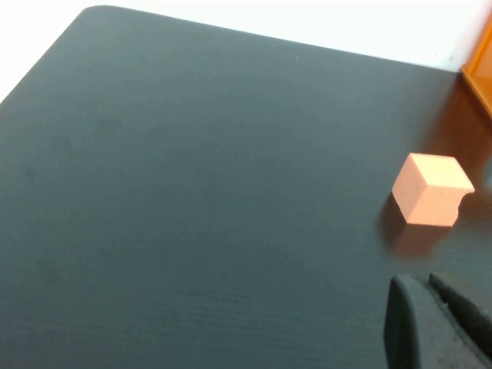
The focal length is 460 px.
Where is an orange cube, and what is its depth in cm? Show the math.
Position in the image: (430, 188)
Edge pixels: (392, 186), (467, 194)
Size in pixels = sqrt((467 - 392)**2 + (194 - 186)**2) = 75 px
True size ~ 5.3 cm
Depth = focal length * true size / size in pixels = 460 * 5.3 / 75 = 32.5 cm
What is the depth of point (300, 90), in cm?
47.1
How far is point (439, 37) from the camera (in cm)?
55.9
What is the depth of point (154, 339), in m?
0.234
